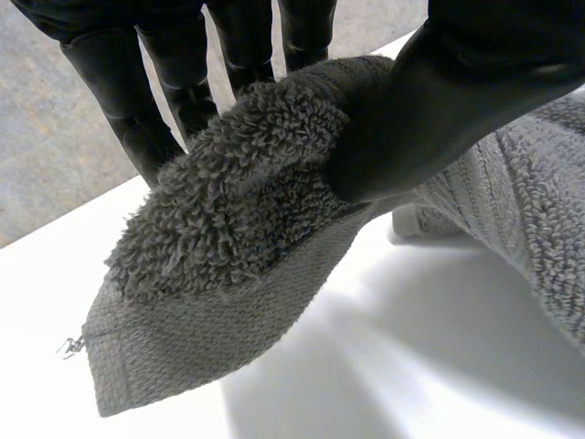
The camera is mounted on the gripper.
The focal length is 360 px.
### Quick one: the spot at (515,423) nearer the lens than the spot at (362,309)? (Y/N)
Y.

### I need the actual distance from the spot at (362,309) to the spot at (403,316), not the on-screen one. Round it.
Looks like 3 cm.

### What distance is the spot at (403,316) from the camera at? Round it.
25 cm, roughly.

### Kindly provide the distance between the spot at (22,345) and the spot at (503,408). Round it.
That's roughly 41 cm.

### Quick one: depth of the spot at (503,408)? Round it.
The spot at (503,408) sits about 19 cm away.

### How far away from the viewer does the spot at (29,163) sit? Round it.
It's 60 cm away.

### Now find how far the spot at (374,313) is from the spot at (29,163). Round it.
Roughly 63 cm.

